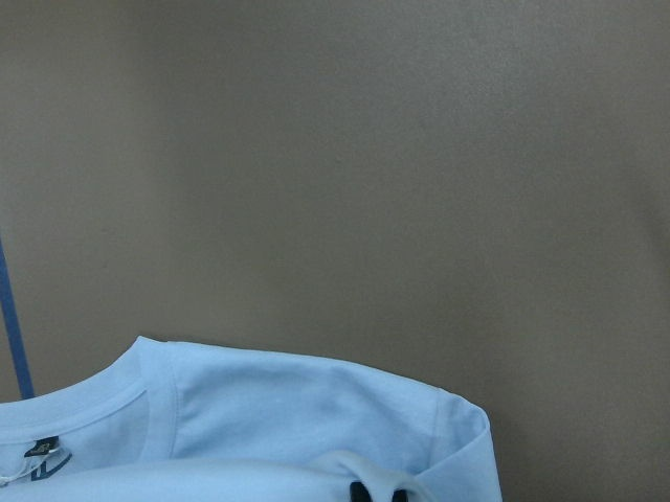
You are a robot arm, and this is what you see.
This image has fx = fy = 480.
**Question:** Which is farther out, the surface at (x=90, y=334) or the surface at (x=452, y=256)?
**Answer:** surface at (x=90, y=334)

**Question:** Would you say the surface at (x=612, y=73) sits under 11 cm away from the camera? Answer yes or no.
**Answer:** No

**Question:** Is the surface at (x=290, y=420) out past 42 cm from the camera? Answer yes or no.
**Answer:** No

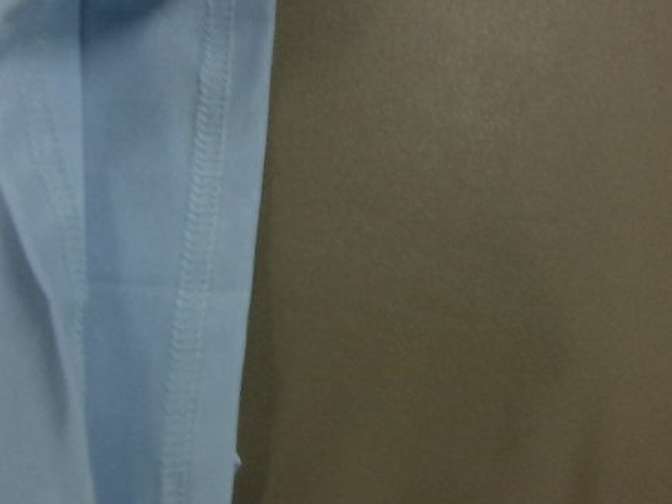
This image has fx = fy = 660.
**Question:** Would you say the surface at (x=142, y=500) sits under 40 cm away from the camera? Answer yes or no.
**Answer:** Yes

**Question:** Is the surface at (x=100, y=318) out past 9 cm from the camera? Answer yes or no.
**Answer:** Yes

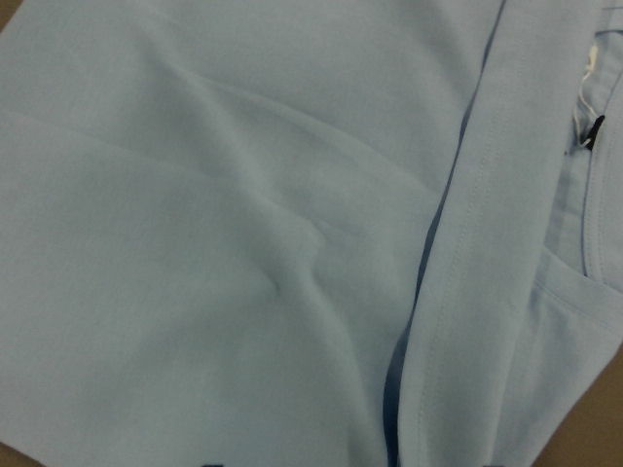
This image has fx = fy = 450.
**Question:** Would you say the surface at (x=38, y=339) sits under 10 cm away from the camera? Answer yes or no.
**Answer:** No

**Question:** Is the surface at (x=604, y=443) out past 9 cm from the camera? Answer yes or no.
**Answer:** Yes

